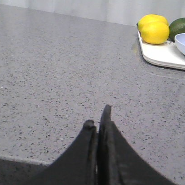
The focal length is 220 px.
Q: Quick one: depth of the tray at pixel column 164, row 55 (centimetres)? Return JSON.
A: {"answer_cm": 49.4}
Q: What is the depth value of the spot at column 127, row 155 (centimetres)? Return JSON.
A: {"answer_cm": 8.2}
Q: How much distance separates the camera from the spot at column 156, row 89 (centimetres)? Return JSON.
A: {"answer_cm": 33.9}
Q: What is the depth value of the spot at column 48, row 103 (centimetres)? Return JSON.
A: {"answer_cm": 27.0}
